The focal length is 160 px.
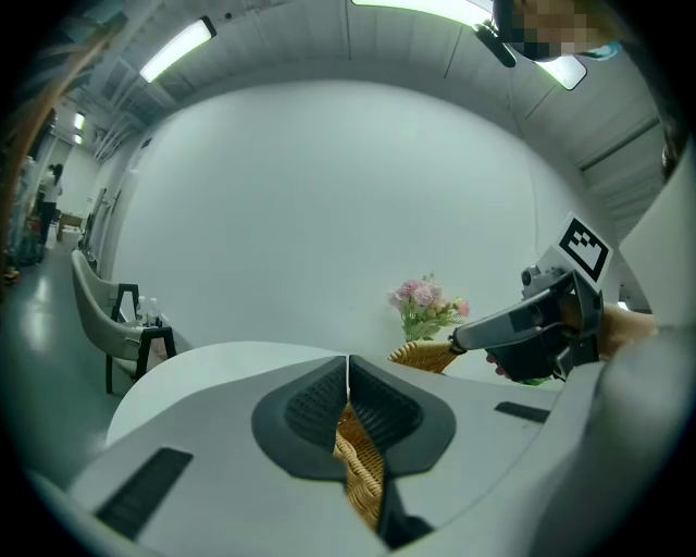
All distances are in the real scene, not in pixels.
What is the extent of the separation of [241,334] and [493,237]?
116.6cm

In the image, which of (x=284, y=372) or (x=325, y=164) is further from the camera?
(x=325, y=164)

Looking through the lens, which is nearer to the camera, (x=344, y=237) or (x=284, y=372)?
(x=284, y=372)

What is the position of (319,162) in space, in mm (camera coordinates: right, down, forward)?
(-128, -507, 638)

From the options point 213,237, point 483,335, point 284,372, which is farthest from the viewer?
point 213,237

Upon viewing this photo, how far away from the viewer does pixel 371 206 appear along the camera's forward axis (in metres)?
0.61

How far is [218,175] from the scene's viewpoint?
2.223ft

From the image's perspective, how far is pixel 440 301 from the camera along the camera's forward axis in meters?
0.41

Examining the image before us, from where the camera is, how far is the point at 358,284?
23.41 inches

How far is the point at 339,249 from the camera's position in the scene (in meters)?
0.61

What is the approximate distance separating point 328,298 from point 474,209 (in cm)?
72.7

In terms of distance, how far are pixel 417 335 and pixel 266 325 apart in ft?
1.80

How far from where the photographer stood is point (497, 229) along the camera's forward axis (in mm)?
574

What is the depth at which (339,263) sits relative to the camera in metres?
0.60

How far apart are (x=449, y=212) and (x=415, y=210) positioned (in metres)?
0.15

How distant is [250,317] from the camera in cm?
61.1

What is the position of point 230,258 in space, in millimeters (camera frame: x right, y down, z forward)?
(-523, -82, 635)

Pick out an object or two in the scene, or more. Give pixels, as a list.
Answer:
- wicker (425, 354)
